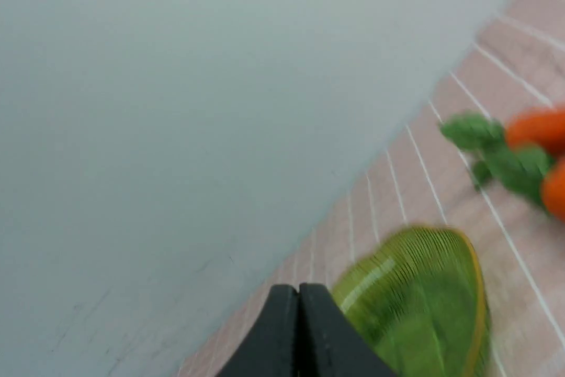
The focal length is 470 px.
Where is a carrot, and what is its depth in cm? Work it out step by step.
Pixel: (562, 129)
Endpoints: (554, 109), (563, 152)
Span in pixels = √((563 - 554)² + (152 - 109)²) = 44 px
True span ≈ 3.1 cm
Depth = focal length · true span / span in pixels = 470 · 3.1 / 44 = 33.1 cm
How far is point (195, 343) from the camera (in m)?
0.806
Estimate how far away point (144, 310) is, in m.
0.774
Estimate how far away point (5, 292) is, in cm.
74.7
